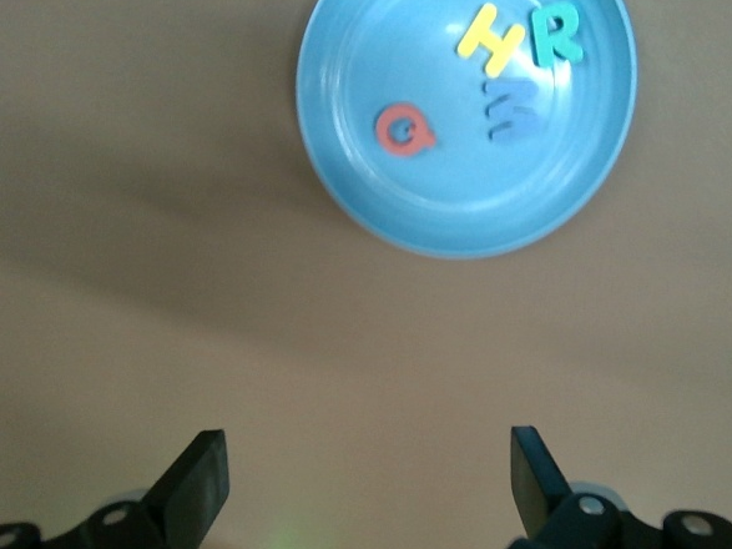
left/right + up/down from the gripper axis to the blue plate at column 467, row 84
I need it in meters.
It's 0.052 m right and 0.150 m up in the gripper's frame.
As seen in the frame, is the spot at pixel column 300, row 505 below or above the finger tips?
In the frame, the spot at pixel column 300, row 505 is below the finger tips.
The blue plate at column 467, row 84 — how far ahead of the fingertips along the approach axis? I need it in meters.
0.151 m.
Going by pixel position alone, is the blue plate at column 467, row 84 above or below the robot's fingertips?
The blue plate at column 467, row 84 appears above the robot's fingertips in the image.
